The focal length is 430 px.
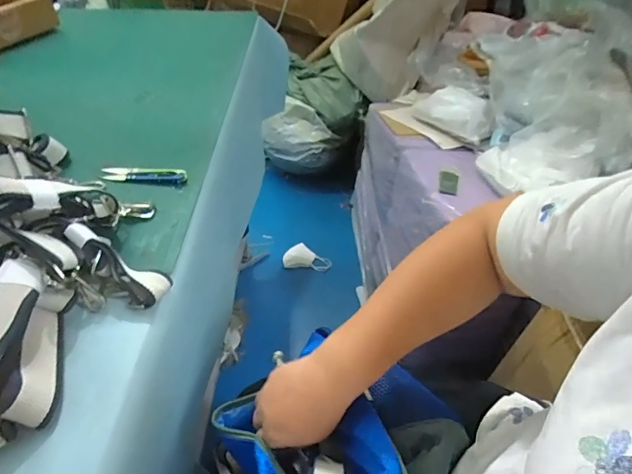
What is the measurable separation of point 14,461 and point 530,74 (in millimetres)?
1178

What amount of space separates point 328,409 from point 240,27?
97.3cm

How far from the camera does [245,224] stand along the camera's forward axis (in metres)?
1.359

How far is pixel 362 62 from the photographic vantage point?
144.6 centimetres

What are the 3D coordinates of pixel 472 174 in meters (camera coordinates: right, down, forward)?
(0.386, -0.151, 1.074)

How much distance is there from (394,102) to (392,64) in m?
0.119

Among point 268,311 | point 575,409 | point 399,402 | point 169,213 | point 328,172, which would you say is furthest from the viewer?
point 328,172

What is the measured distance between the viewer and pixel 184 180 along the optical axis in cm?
57.0

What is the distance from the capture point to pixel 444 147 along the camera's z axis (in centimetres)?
119.1

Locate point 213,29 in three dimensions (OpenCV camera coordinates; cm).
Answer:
(-25.0, -50.2, 105.6)

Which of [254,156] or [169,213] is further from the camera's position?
[254,156]

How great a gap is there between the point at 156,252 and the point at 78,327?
11.3cm

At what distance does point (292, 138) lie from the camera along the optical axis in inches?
64.52

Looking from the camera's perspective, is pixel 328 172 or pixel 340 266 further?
pixel 328 172

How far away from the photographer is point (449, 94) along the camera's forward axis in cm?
124.0

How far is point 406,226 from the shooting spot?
3.293 feet

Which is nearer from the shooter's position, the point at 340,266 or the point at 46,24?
the point at 46,24

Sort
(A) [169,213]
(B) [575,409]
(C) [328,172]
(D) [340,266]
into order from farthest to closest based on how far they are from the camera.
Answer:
(C) [328,172] → (D) [340,266] → (A) [169,213] → (B) [575,409]

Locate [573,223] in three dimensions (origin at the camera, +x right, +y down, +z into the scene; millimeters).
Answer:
(186, -9, 314)

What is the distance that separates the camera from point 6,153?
1.394 feet

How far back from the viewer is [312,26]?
1.592m

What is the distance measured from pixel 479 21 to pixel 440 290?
1262 millimetres

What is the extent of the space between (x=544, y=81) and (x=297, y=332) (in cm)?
94.1
